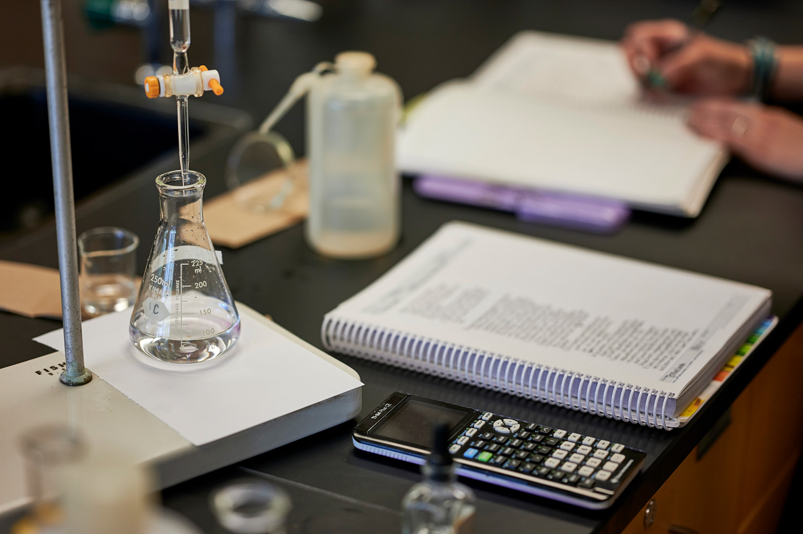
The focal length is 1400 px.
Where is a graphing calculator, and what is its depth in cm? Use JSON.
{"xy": [502, 450], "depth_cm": 90.0}
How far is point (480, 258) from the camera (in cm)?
114.9
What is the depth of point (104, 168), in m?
1.581
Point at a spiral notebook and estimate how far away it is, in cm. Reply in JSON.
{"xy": [553, 325], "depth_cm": 104.4}
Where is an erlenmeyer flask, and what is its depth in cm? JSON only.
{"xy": [183, 283], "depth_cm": 94.3}
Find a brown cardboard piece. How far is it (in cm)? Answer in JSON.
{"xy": [248, 213], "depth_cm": 126.5}
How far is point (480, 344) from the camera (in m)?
1.005
